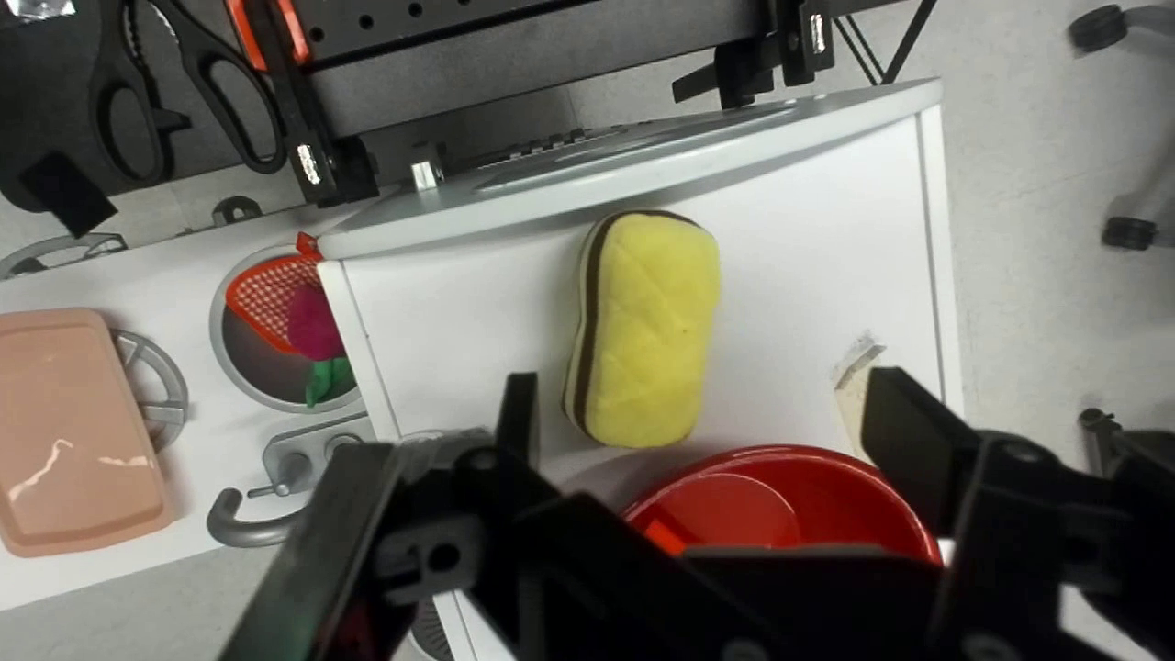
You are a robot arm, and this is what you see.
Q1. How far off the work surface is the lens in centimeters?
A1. 26.6 cm

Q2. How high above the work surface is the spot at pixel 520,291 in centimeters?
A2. 0.0 cm

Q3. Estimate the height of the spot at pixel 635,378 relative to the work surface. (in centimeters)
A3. 4.4 cm

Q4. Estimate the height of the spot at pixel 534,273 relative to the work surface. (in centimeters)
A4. 0.0 cm

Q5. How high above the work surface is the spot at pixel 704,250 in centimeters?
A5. 3.7 cm

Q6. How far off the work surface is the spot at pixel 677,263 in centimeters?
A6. 4.2 cm

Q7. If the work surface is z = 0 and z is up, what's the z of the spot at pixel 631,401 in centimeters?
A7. 4.4 cm

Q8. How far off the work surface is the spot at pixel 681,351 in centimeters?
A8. 4.3 cm

